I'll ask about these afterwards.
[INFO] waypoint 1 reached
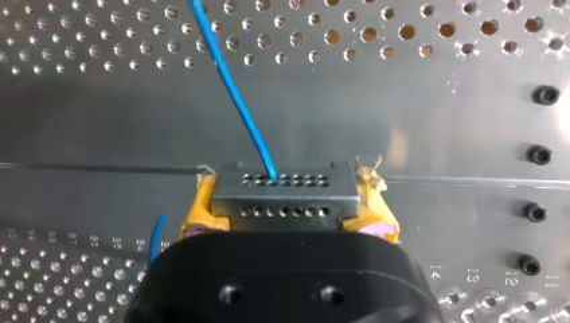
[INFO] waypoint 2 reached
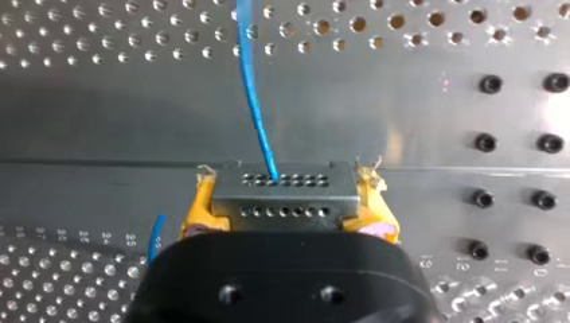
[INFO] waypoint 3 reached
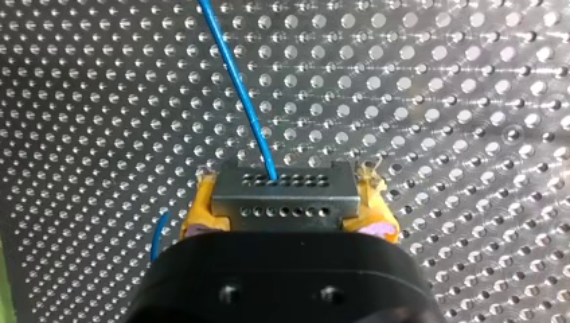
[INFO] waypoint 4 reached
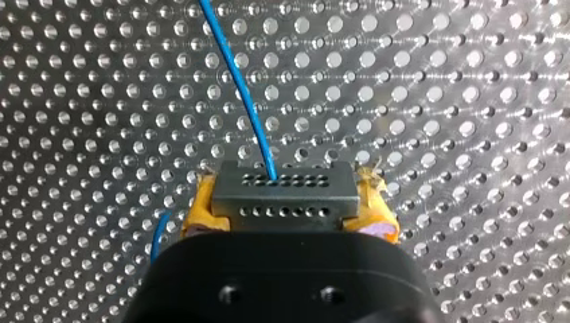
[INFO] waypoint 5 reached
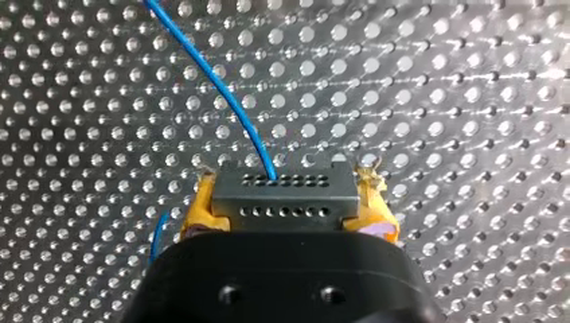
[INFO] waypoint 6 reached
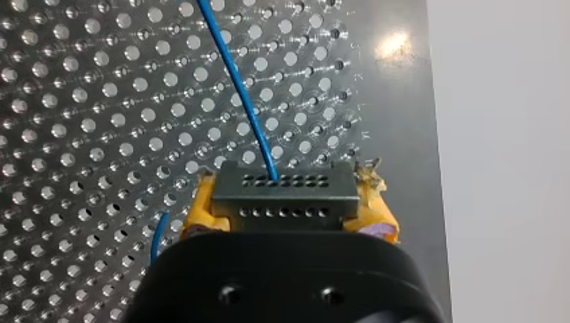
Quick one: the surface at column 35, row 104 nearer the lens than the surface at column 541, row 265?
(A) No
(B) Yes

B

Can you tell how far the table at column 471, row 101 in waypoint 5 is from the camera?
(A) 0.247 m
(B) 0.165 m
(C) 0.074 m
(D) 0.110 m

A

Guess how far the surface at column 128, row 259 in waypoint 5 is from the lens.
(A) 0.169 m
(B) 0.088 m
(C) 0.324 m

C

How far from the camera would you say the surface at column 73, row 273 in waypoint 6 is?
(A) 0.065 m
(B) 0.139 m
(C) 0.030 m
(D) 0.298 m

D

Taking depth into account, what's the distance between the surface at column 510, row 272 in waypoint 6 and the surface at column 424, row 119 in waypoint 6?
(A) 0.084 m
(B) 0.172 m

B

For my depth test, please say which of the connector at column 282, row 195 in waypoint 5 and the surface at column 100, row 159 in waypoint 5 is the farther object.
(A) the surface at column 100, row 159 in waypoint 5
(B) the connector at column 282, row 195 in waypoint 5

A

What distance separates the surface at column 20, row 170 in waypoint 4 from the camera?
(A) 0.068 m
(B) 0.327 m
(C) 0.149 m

B

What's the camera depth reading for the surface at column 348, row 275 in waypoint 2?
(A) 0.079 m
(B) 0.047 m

A

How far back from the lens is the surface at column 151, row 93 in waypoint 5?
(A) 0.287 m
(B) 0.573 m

A

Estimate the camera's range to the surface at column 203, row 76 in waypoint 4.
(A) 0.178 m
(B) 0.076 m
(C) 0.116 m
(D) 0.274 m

D

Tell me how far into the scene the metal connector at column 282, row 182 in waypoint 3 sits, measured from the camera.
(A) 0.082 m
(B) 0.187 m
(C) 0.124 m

C

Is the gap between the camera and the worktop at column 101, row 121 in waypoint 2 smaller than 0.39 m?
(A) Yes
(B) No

A

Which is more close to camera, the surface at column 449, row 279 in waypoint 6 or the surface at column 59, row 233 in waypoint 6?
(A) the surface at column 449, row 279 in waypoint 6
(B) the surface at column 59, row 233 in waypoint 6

B

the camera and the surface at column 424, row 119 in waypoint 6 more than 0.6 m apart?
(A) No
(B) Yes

A

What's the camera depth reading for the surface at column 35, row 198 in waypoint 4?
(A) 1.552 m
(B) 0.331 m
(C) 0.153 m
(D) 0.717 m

B

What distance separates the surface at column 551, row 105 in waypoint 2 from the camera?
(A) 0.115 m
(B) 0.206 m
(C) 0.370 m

B

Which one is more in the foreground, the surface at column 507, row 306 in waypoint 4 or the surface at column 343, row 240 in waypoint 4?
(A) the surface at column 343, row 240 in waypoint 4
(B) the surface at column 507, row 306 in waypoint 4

A

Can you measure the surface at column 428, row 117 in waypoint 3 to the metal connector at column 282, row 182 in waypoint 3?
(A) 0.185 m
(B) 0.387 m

A

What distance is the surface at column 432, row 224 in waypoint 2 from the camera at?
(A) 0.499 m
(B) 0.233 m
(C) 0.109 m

B

